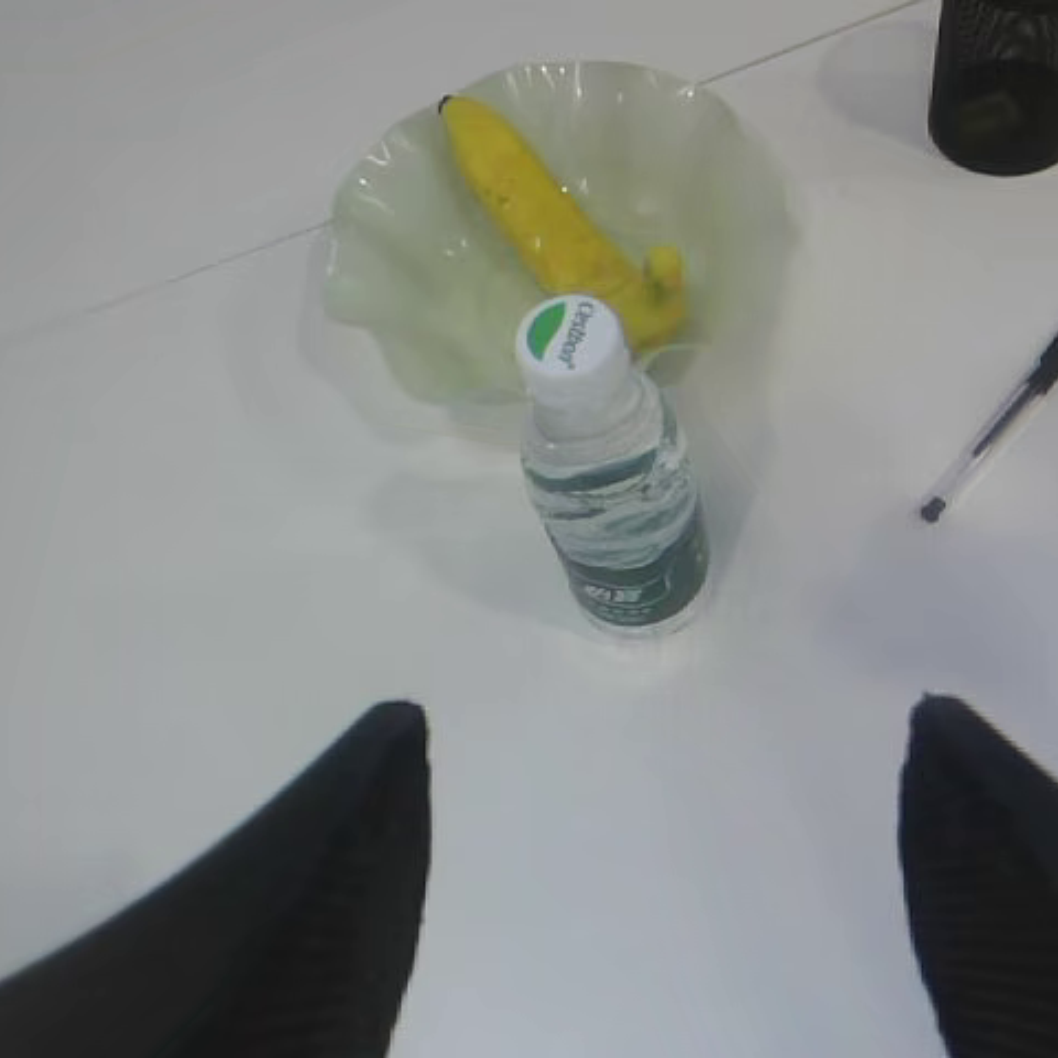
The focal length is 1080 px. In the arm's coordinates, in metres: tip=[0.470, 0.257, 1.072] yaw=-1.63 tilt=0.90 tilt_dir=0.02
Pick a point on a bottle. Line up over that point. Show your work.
Bottle: at (613, 497)
Where the gripper would land: (743, 1017)
Gap right in the image ≈ -0.033 m
Gap up in the image ≈ 0.143 m
Image right, in the arm's axes = (cos(yaw), sin(yaw)) = (cos(-1.63), sin(-1.63)) = (-0.059, -0.998)
Image up, in the arm's axes = (-sin(yaw), cos(yaw)) = (0.998, -0.059)
Move = gap right * image right + gap up * image up = -0.033 * (-0.059, -0.998) + 0.143 * (0.998, -0.059) = (0.145, 0.024) m
Target = tip + move = (0.470, 0.257) + (0.145, 0.024) = (0.615, 0.281) m
Distance to move = sqrt(0.145^2 + 0.024^2) = 0.147 m
Lined up before the move (within 0.02 m)? 0.147 >= 0.02, so no
